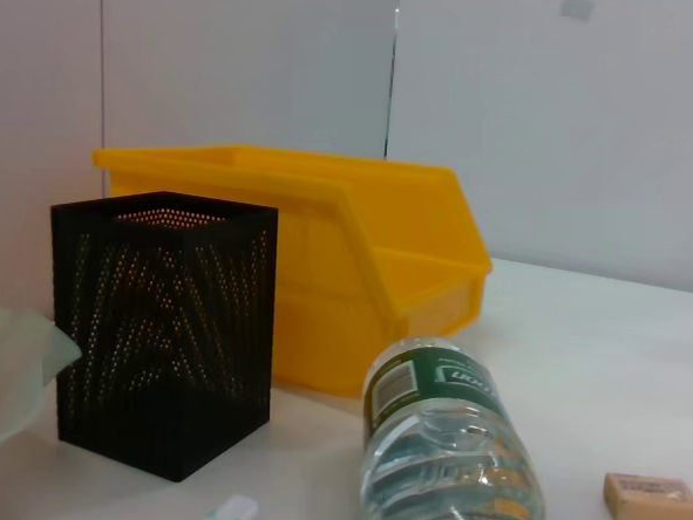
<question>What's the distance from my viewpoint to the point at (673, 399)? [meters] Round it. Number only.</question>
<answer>0.43</answer>
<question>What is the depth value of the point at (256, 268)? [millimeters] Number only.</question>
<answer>327</answer>
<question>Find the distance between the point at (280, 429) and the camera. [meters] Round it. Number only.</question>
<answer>0.36</answer>
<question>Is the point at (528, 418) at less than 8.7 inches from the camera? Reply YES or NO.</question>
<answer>NO.</answer>
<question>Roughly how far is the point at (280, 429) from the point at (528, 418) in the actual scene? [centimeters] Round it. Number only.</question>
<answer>13</answer>
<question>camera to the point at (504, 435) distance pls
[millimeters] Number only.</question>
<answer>239</answer>
